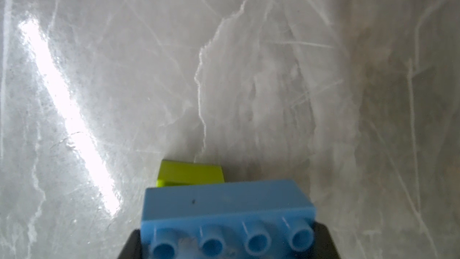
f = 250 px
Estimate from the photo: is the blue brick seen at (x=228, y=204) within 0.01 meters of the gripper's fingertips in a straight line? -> no
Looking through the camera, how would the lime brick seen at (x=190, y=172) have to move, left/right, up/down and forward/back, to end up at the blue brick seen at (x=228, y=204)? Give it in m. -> 0.015 right, 0.003 down, 0.031 back
